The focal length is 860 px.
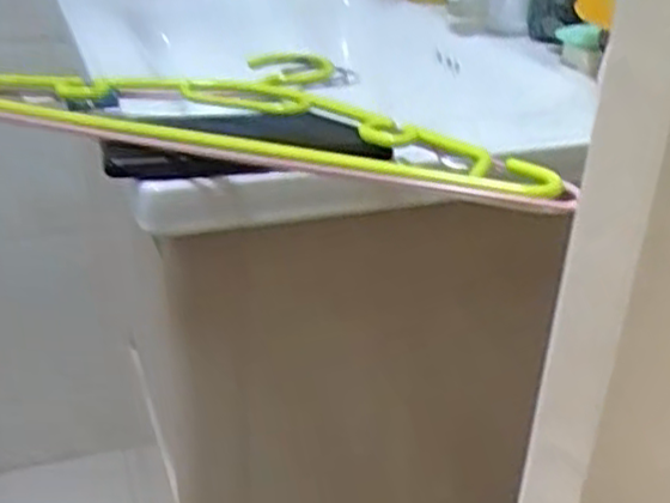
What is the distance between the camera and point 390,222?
526 millimetres

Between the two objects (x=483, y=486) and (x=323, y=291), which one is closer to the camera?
(x=323, y=291)

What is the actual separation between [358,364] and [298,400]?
0.275 ft

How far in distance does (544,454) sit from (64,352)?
3.741 ft

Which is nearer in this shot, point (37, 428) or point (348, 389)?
point (348, 389)

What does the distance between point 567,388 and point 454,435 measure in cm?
46.5

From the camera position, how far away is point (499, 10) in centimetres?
81.3

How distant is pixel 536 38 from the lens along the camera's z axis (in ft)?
2.56

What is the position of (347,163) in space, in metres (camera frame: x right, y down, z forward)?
(0.006, -0.044, 0.432)

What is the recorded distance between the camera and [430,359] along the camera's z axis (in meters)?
0.71

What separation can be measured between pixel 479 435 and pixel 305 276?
295mm

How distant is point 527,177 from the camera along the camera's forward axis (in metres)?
0.41

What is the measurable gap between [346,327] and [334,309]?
0.03 metres

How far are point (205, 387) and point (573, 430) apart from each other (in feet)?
1.63

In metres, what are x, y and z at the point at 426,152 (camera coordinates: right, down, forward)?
(0.050, -0.054, 0.468)

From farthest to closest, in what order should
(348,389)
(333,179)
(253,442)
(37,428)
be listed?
(37,428) → (253,442) → (348,389) → (333,179)

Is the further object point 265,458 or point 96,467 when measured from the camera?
point 96,467

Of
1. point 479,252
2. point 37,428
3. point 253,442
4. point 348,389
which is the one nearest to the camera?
point 479,252

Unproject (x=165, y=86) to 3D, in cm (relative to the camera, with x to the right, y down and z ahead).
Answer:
(-10.5, -10.2, 53.3)

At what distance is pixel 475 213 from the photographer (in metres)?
0.54

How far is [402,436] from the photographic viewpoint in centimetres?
80.4

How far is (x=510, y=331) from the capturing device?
693mm

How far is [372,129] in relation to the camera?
0.47 metres
